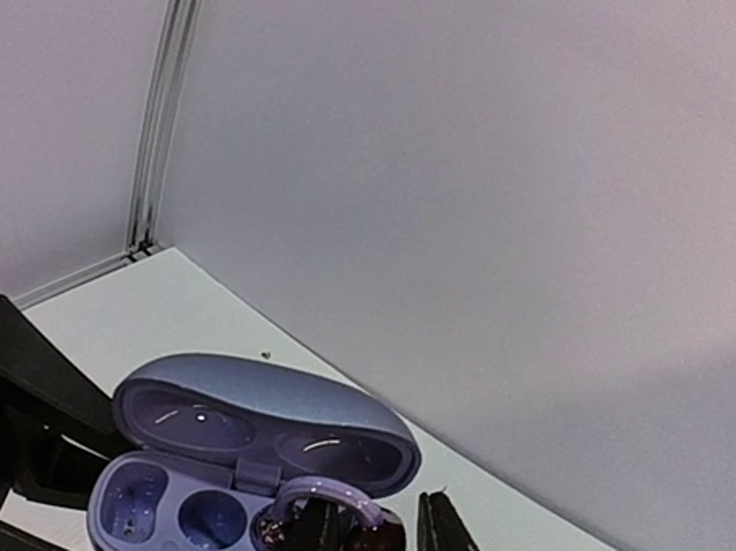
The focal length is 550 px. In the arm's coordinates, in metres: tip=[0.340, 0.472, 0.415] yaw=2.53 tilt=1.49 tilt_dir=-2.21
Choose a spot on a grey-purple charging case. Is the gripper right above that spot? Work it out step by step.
Grey-purple charging case: at (226, 427)
Spot straight below the gripper: (376, 516)
Gap right in the picture ≈ -0.031 m
Gap up in the picture ≈ 0.013 m
Picture right, in the arm's axes = (cos(yaw), sin(yaw)) = (cos(2.53), sin(2.53)) = (-0.819, 0.574)
Picture up, in the arm's axes = (-sin(yaw), cos(yaw)) = (-0.574, -0.819)
Move = gap right * picture right + gap up * picture up = -0.031 * (-0.819, 0.574) + 0.013 * (-0.574, -0.819) = (0.018, -0.028) m
New position = tip + move = (0.340, 0.472) + (0.018, -0.028) = (0.358, 0.444) m
Distance to move = sqrt(0.018^2 + (-0.028)^2) = 0.033 m
Lined up (within 0.02 m)? 0.033 >= 0.02, so no
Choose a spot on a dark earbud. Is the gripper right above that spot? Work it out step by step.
Dark earbud: at (373, 550)
Spot straight below the gripper: (376, 516)
Gap right in the picture ≈ -0.003 m
Gap up in the picture ≈ -0.010 m
Picture right, in the arm's axes = (cos(yaw), sin(yaw)) = (cos(2.53), sin(2.53)) = (-0.819, 0.574)
Picture up, in the arm's axes = (-sin(yaw), cos(yaw)) = (-0.574, -0.819)
Move = gap right * picture right + gap up * picture up = -0.003 * (-0.819, 0.574) + (-0.010) * (-0.574, -0.819) = (0.008, 0.006) m
New position = tip + move = (0.340, 0.472) + (0.008, 0.006) = (0.348, 0.478) m
Distance to move = sqrt(0.008^2 + 0.006^2) = 0.010 m
Lined up (within 0.02 m)? 0.010 < 0.02, so yes
